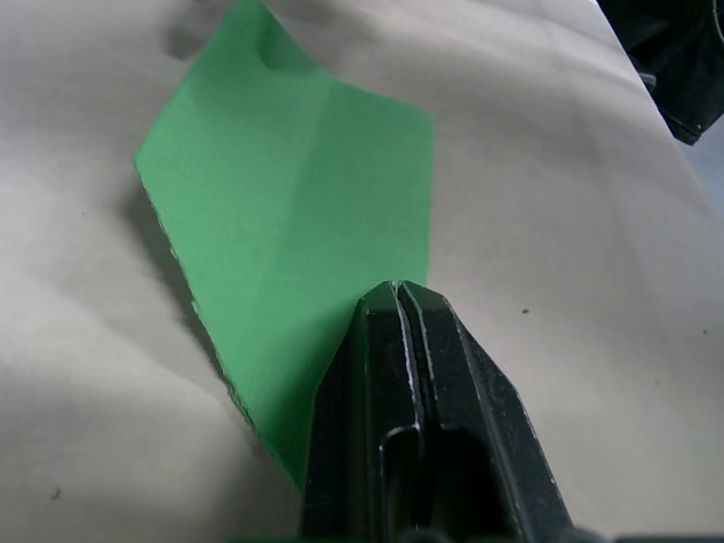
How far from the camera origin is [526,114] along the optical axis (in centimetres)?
18.4

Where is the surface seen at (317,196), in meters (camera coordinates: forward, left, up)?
(0.113, 0.011, 0.019)

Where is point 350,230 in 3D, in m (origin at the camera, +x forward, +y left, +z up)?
(0.110, 0.003, 0.010)

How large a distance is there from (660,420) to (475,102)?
0.130 meters

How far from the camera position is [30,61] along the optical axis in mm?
129

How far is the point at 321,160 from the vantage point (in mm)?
122

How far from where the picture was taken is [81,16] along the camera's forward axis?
0.491 feet

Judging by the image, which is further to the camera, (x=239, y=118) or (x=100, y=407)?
(x=239, y=118)

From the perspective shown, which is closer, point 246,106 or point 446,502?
point 446,502

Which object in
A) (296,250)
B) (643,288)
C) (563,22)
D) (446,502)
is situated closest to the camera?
(446,502)

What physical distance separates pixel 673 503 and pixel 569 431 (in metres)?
0.024

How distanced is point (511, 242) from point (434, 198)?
0.026 metres

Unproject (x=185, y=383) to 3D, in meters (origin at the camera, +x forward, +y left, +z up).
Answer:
(0.084, 0.033, -0.021)

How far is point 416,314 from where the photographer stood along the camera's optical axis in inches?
3.05

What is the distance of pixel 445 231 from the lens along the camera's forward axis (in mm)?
125

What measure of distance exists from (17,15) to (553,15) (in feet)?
0.902

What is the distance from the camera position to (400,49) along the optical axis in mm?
195

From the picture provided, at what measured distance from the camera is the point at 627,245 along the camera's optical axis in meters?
0.143

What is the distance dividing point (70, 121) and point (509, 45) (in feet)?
0.670

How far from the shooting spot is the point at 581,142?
0.588ft

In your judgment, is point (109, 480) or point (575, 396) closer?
point (109, 480)

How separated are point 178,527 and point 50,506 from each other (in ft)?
0.064

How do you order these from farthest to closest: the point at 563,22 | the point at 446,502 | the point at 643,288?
the point at 563,22 > the point at 643,288 > the point at 446,502
